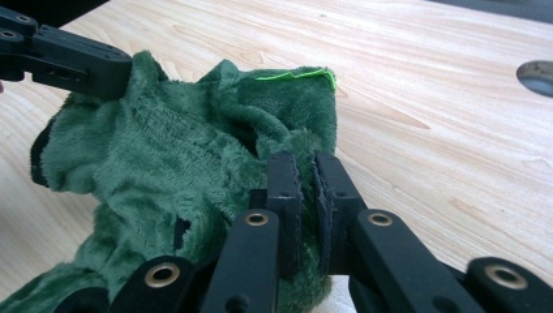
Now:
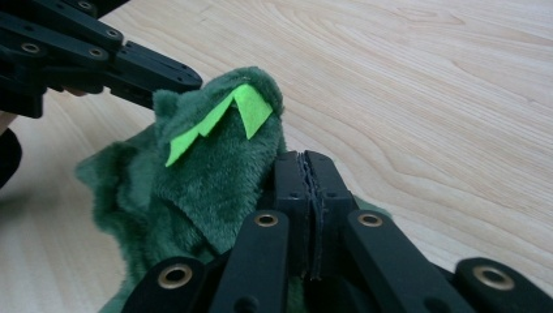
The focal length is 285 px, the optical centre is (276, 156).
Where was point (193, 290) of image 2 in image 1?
on the gripper
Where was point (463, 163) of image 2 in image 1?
hidden
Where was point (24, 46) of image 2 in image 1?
moved
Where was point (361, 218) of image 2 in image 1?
on the gripper
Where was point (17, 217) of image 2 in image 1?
out of view
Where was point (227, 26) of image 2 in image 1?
hidden
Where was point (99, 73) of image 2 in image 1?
moved
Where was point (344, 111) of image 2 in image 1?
hidden
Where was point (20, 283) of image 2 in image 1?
out of view
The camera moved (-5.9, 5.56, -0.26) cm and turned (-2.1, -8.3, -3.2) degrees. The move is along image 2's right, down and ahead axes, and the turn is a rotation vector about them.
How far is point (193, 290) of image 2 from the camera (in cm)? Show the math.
Same point in image 1: it moves with the camera, so can't triangulate
Depth ≈ 5.2 cm
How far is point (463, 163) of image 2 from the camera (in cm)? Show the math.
Same point in image 1: hidden, so can't triangulate
Depth ≈ 16.9 cm
